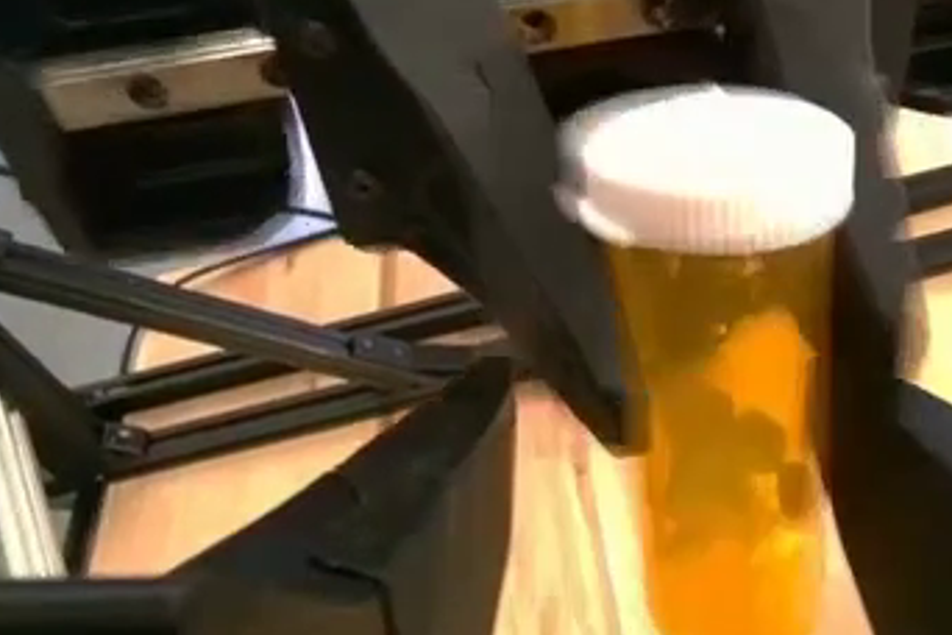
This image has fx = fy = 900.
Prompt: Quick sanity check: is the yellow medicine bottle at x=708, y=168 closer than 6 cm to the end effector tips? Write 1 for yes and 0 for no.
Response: 1

